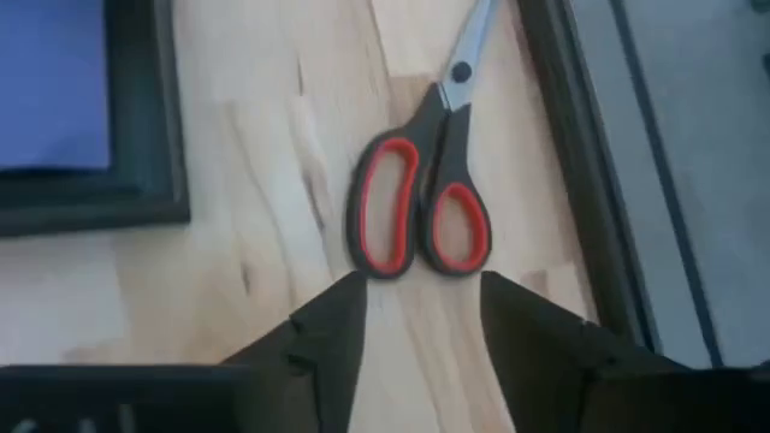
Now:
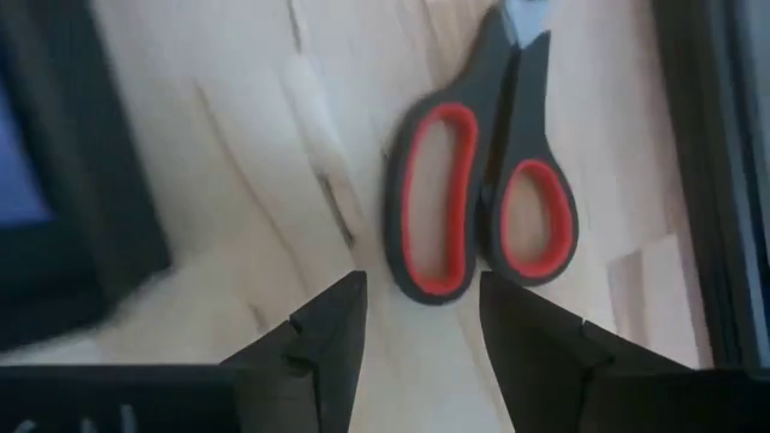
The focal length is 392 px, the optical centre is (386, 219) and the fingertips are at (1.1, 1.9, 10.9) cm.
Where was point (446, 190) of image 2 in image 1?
[395, 200]
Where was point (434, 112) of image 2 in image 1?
[388, 143]
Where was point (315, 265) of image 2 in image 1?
[294, 241]
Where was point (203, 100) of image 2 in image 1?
[232, 117]
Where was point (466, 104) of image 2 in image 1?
[411, 139]
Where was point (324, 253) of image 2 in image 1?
[302, 234]
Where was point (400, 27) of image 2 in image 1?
[370, 87]
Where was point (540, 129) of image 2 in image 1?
[464, 165]
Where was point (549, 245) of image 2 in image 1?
[470, 249]
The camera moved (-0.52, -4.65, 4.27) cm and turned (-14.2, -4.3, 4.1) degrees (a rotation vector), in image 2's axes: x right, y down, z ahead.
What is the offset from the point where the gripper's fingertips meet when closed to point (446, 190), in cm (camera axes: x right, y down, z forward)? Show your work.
Same point in image 1: (395, 200)
Lens distortion: small
With the camera's turn undone = (395, 200) rotated by (14.2, 4.3, -4.1) degrees = (421, 97)
Disparity in y = 97 - 190 = -93 px
Pixels from centre = 97 - 219 = -122 px
Depth = (focal length * move down - pixels from centre * move ahead) / disparity = (392 * (-4.65) - (-122) * 4.27) / (-93) = (-1822.8 - (-520.94)) / (-93) = -1301.86 / (-93) = 14.0 cm
Right of the camera = (x - centre x) * depth / focal length = (446 - 386) * 14.0 / 392 = 2.1 cm
Down from the camera = (y - centre y) * depth / focal length = (190 - 219) * 14.0 / 392 = -1.0 cm
Offset = (right, down, depth) - fingertips = (2.1, -1.0, 14.0) - (1.1, 1.9, 10.9) = (1.0, -2.9, 3.1) cm
Between the fingers? no
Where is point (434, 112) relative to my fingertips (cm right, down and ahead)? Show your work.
Same point in image 1: (388, 143)
Lens distortion: small
With the camera's turn undone = (388, 143) rotated by (14.2, 4.3, -4.1) degrees = (409, 33)
Disparity in y = 33 - 112 = -79 px
Pixels from centre = 33 - 219 = -186 px
Depth = (focal length * move down - pixels from centre * move ahead) / disparity = (392 * (-4.65) - (-186) * 4.27) / (-79) = (-1822.8 - (-794.22)) / (-79) = -1028.58 / (-79) = 13.0 cm
Right of the camera = (x - centre x) * depth / focal length = (434 - 386) * 13.0 / 392 = 1.6 cm
Down from the camera = (y - centre y) * depth / focal length = (112 - 219) * 13.0 / 392 = -3.5 cm
Offset = (right, down, depth) - fingertips = (1.6, -3.5, 13.0) - (1.1, 1.9, 10.9) = (0.5, -5.4, 2.1) cm
Between the fingers? no
